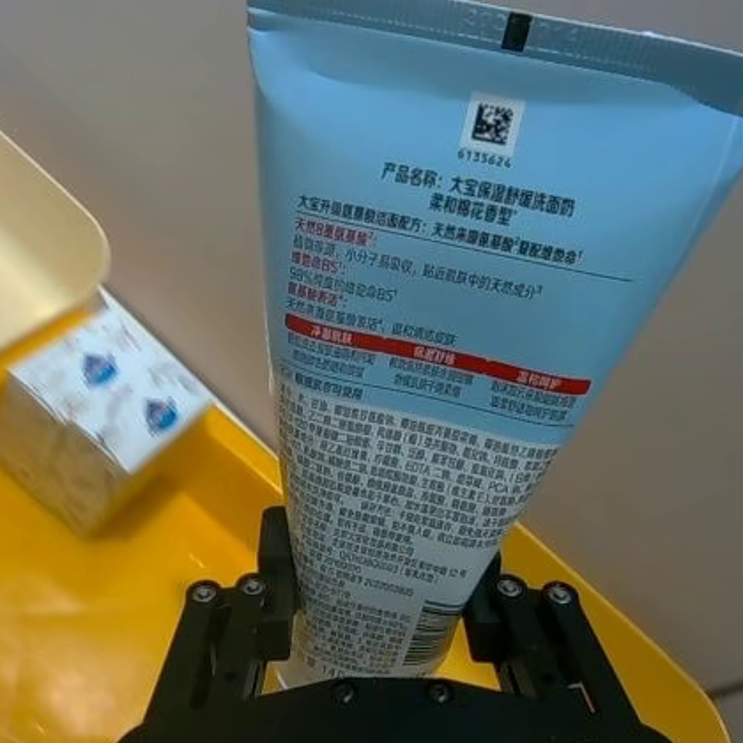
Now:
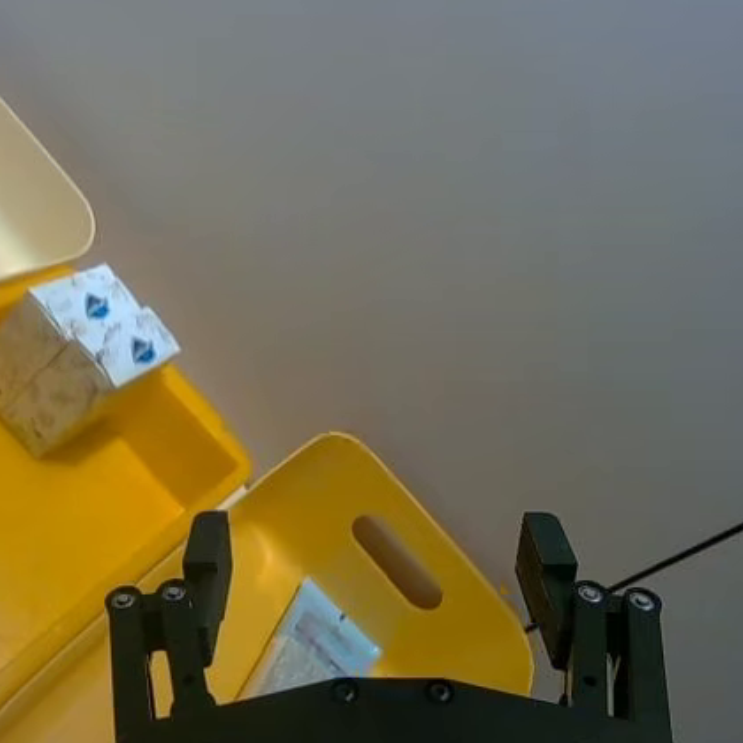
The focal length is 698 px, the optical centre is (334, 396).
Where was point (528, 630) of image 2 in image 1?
[712, 697]
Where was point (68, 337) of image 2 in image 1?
[63, 419]
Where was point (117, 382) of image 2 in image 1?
[130, 466]
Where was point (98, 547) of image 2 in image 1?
[165, 633]
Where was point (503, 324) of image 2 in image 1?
hidden
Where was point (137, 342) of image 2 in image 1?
[152, 405]
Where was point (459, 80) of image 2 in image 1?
out of view
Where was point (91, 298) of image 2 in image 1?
[90, 359]
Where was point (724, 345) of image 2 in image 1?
out of view
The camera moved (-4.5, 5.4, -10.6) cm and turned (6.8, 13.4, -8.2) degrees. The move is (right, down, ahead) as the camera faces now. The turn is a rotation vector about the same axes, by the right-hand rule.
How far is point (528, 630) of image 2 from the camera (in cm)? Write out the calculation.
Match in image 1: (712, 697)
Lens distortion: small
Without the rotation = (712, 697) rotated by (-6.8, -13.4, 8.2) degrees = (488, 809)
Parallax in y = 809 - 630 = 179 px
Pixels from centre = 809 - 396 = 413 px
Depth = (focal length * move down - pixels from centre * move ahead) / parallax = (698 * 5.4 - 413 * (-10.6)) / 179 = (3769.2 - (-4377.8)) / 179 = 8147 / 179 = 45.5 cm
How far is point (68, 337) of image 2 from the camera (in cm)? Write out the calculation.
Match in image 1: (63, 419)
Lens distortion: small
Without the rotation = (63, 419) rotated by (-6.8, -13.4, 8.2) degrees = (-158, 454)
Parallax in x = -158 - 68 = -226 px
Pixels from centre = -158 - 334 = -492 px
Depth = (focal length * move right - pixels from centre * move ahead) / parallax = (698 * (-4.5) - (-492) * (-10.6)) / (-226) = (-3141 - 5215.2) / (-226) = -8356.2 / (-226) = 37.0 cm
